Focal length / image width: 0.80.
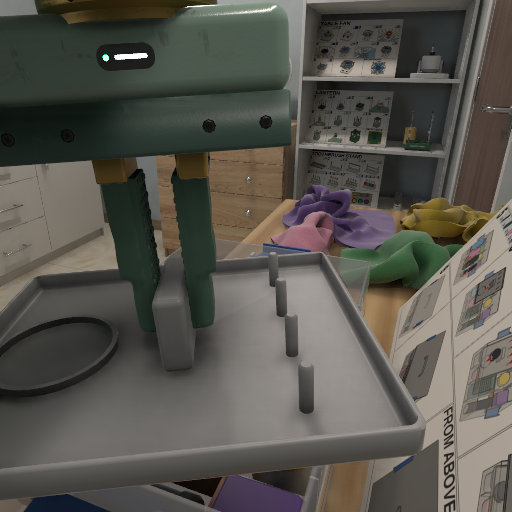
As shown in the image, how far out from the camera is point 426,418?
0.299m

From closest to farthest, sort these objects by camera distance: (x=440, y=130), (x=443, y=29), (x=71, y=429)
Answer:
(x=71, y=429)
(x=443, y=29)
(x=440, y=130)

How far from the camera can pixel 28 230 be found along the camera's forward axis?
7.763 ft

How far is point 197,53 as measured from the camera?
13.9cm

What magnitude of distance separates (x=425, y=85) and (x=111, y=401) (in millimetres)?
2462

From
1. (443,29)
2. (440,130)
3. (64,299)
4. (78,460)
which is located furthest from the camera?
(440,130)

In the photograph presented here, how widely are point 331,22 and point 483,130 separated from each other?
1136 mm

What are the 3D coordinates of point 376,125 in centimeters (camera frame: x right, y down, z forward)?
(62.8, -68.0, 214.5)

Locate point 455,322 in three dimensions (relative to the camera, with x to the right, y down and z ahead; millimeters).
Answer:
(177, 59, 365)

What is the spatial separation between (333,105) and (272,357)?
2.242 metres

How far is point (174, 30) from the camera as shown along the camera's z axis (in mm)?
136

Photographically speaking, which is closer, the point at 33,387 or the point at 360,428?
the point at 360,428

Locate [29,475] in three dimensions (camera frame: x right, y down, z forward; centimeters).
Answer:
(-7.4, 7.2, 13.4)

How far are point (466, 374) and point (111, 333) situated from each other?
24.0 centimetres

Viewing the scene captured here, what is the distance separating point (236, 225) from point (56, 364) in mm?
2215

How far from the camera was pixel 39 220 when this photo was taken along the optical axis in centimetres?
243.0

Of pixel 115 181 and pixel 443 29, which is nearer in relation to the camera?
pixel 115 181

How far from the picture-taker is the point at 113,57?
0.449ft

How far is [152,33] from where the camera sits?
0.135m

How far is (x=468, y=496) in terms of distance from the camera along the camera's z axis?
0.210 meters

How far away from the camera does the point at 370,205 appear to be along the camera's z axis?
2261mm

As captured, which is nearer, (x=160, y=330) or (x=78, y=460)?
(x=78, y=460)

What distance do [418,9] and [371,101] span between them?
468 millimetres
